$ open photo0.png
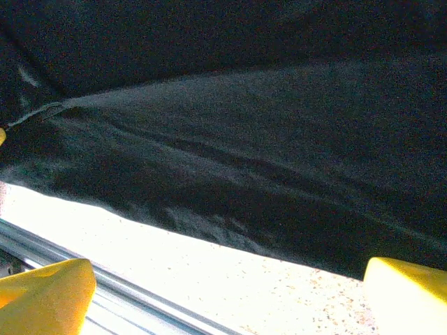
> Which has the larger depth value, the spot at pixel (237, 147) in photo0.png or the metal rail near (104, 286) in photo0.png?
metal rail near (104, 286) in photo0.png
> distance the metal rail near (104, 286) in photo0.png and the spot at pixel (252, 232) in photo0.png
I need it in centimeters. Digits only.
20.9
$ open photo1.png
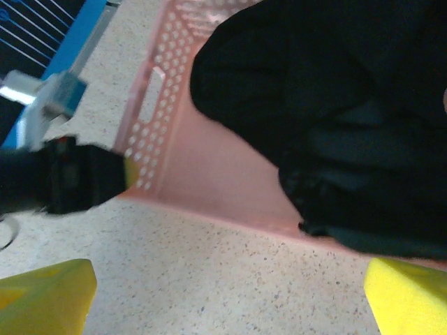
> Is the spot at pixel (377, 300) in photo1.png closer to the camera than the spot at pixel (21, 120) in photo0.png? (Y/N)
Y.
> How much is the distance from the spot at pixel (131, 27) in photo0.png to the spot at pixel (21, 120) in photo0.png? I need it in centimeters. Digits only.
19.4
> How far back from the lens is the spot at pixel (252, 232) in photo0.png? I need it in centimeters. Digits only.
22.2
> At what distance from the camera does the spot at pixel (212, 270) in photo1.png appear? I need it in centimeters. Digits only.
31.3
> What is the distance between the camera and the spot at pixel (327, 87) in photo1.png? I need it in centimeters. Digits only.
25.3
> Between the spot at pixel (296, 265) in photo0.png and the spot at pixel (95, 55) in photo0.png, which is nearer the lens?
spot at pixel (296, 265) in photo0.png
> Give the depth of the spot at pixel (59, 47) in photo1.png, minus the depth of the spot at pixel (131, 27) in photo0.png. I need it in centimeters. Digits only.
26.9
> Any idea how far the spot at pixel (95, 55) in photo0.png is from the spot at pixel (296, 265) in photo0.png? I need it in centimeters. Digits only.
26.6
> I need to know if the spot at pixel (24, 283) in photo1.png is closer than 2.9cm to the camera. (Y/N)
N.
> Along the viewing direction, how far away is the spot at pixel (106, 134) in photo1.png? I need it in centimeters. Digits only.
42.0
